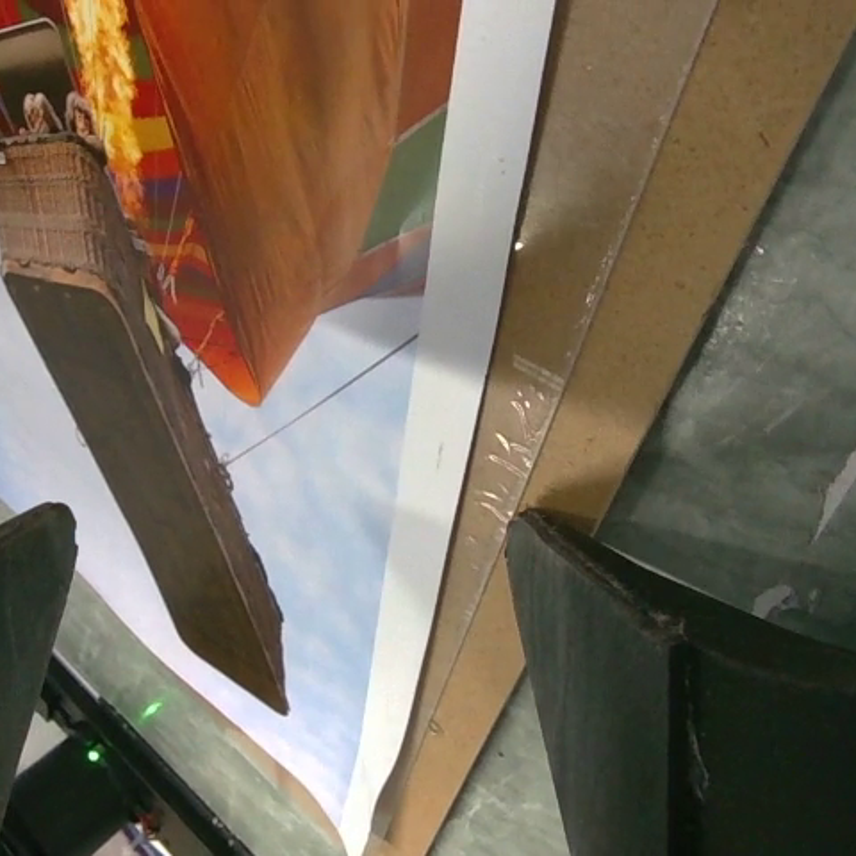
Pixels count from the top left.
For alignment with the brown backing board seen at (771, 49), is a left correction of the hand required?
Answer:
No.
